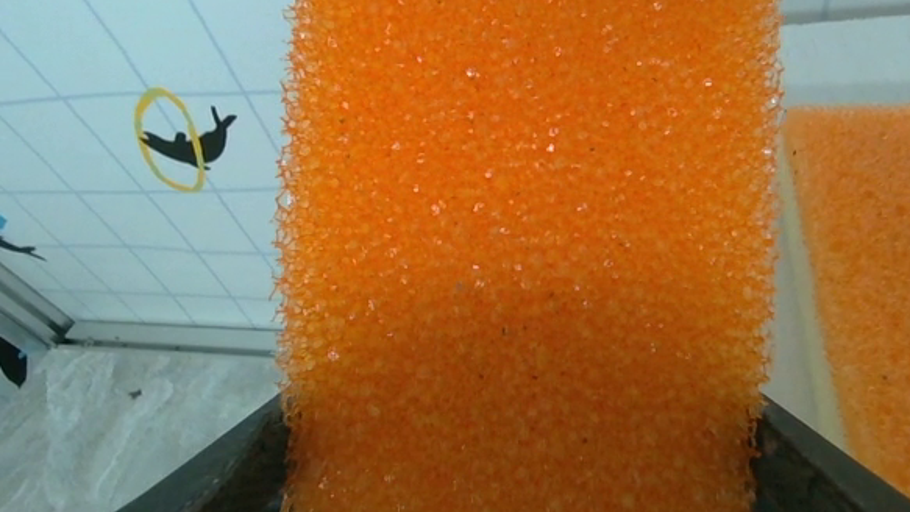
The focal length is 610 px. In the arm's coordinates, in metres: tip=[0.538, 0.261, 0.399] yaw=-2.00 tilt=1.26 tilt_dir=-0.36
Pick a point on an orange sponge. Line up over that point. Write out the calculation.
Orange sponge: pixel (896, 186)
Where the gripper would land: (518, 414)
Error right in the image ≈ 0.083 m
Error up in the image ≈ 0.054 m
Image right, in the arm's axes = (cos(yaw), sin(yaw)) = (cos(-2.00), sin(-2.00)) = (-0.416, -0.909)
Image up, in the arm's axes = (-sin(yaw), cos(yaw)) = (0.909, -0.416)
Move = error right × image right + error up × image up = 0.083 × (-0.416, -0.909) + 0.054 × (0.909, -0.416) = (0.015, -0.098) m
New position = tip + move = (0.538, 0.261) + (0.015, -0.098) = (0.553, 0.163) m
Distance to move = √(0.015² + (-0.098)²) = 0.099 m
Already lined up (within 0.02 m)? 0.099 ≥ 0.02, so no
